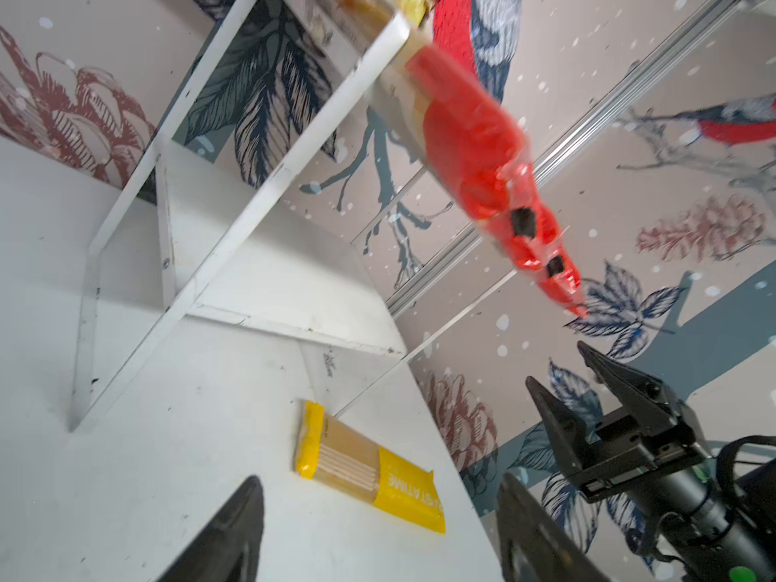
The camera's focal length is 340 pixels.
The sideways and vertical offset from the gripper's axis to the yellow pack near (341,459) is 4.3 cm to the left and 28.3 cm down.
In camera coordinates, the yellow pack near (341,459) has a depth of 43.3 cm.
